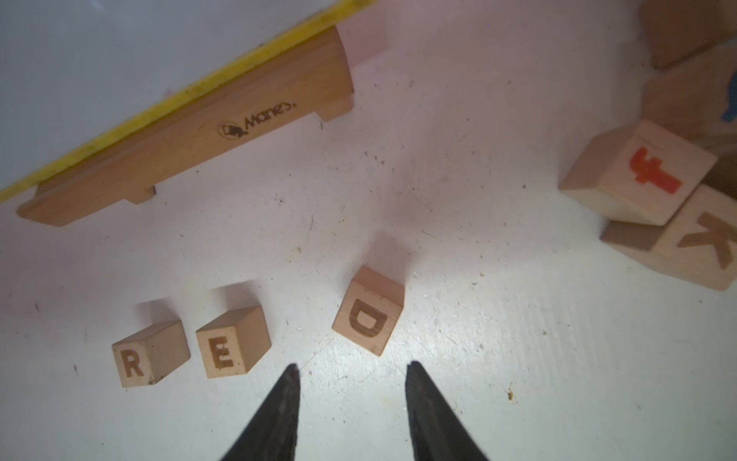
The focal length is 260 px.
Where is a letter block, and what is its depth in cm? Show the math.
Pixel: (372, 306)
Opposite edges: (344, 297), (396, 322)
Size in pixels = √((396 - 344)² + (322 - 297)²) = 58 px
True size ≈ 3.0 cm
Distance = focal length · true size / size in pixels = 260 · 3.0 / 58 = 13.4 cm
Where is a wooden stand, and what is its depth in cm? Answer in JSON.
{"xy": [303, 82], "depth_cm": 11.3}
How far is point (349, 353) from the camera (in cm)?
17.8
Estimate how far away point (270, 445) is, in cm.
6.4
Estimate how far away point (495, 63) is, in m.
0.14
